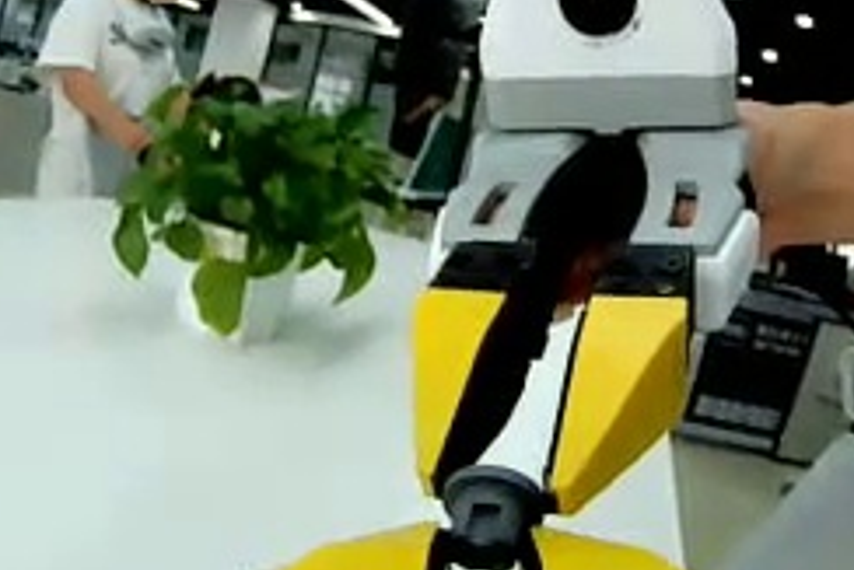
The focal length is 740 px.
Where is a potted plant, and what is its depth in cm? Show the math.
Pixel: (253, 190)
Opposite edges: (241, 333), (266, 104)
Size in pixels = √((266 - 241)² + (333 - 104)²) = 230 px
True size ≈ 26.2 cm
Depth = focal length × true size / size in pixels = 740 × 26.2 / 230 = 84.3 cm
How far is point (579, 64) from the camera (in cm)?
21.0
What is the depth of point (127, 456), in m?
0.49
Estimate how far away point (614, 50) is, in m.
0.20
